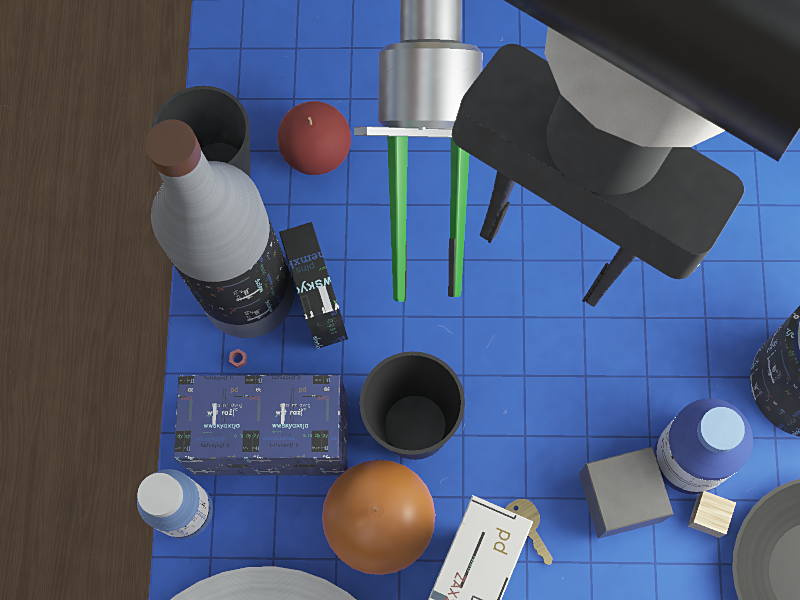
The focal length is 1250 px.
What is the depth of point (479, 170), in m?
1.049
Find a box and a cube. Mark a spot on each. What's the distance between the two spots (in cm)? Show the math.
Box: at (313, 285), depth ~ 93.1 cm
Cube: at (711, 514), depth ~ 93.4 cm
Offset across the image ~ 34.4 cm
Depth offset = 93.4 - 93.1 = 0.3 cm
Distance = sqrt(offset across the image**2 + depth offset**2) = sqrt(34.4**2 + 0.3**2) = 34.4 cm
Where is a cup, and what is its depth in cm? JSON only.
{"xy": [412, 404], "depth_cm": 98.9}
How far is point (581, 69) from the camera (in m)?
0.439
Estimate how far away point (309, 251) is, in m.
0.939
